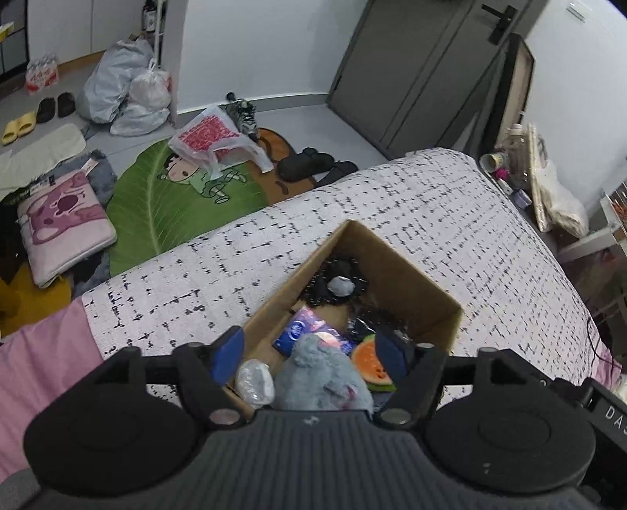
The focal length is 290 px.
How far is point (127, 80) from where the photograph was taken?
846 millimetres

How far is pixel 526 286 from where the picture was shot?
47.0 cm

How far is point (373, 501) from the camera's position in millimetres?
37

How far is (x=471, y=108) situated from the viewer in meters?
0.976

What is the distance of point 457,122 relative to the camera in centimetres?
105.3

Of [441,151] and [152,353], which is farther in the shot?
[441,151]

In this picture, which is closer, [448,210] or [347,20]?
[448,210]

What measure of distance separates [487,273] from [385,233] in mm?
205

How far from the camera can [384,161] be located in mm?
1396

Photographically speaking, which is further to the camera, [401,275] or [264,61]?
[264,61]

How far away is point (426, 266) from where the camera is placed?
16.21 inches

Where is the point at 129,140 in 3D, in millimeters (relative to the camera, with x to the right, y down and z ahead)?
(-744, -499, 953)

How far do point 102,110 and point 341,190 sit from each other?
3.717 feet

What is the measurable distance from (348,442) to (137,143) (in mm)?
1260

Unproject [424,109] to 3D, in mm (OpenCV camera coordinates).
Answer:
(527, -705, 1143)

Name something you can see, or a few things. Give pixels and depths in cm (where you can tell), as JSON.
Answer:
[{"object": "bed", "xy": [431, 204], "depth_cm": 48.4}, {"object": "melon slice", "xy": [370, 363]}, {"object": "box", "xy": [411, 274], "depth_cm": 27.9}]

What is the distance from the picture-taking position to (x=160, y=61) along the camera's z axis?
92.9cm

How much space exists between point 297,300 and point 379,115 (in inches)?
53.17
